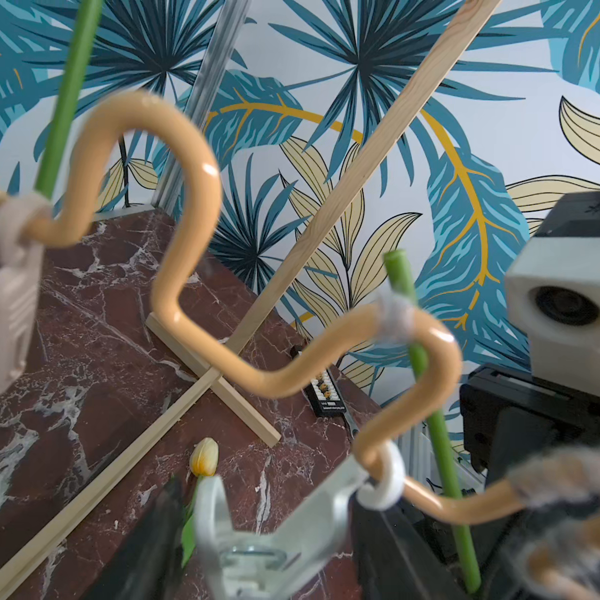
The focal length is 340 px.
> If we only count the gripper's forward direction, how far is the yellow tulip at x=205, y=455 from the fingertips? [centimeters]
22.9 cm
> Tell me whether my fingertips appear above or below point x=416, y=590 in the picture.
above
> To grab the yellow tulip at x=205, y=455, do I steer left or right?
left
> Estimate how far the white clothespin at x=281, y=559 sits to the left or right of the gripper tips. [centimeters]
right 0.3 cm
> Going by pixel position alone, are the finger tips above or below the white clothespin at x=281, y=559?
above
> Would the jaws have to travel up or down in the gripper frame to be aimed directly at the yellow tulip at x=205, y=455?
down
